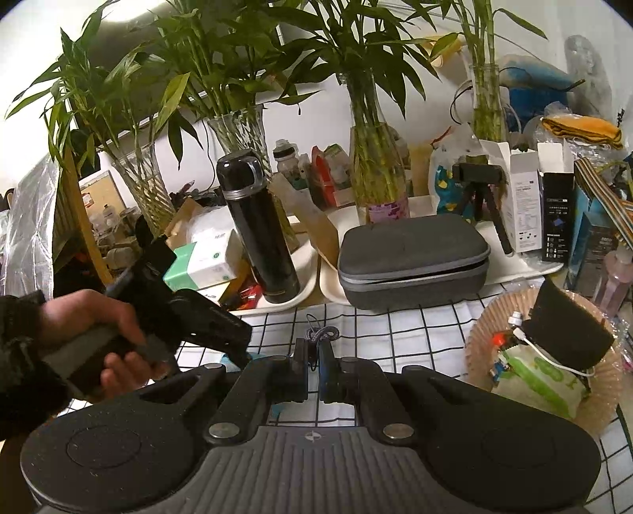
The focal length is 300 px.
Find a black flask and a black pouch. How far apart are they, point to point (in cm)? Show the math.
Black flask: at (240, 175), depth ≈ 35.0 cm
Black pouch: at (429, 261), depth ≈ 34.3 cm
Difference across the image ≈ 25.6 cm
Depth difference = 35.0 - 34.3 = 0.7 cm
Total distance = √(difference across the image² + depth difference²) = √(25.6² + 0.7²) = 25.6 cm
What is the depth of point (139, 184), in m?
0.534
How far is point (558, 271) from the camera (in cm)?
35.1
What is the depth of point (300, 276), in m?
0.506
